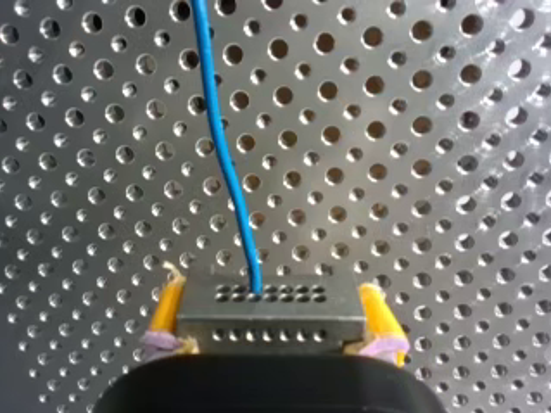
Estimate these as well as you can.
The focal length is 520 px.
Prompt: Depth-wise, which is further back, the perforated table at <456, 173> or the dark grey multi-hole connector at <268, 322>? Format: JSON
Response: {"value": "perforated table"}

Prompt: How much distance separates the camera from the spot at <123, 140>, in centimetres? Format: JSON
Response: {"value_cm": 25.1}

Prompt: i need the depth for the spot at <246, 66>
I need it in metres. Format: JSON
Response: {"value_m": 0.234}

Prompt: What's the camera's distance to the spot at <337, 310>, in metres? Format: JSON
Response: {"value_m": 0.129}

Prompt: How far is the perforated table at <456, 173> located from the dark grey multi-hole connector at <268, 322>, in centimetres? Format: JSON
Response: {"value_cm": 15.1}

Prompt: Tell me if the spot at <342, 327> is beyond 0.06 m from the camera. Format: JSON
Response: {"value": true}

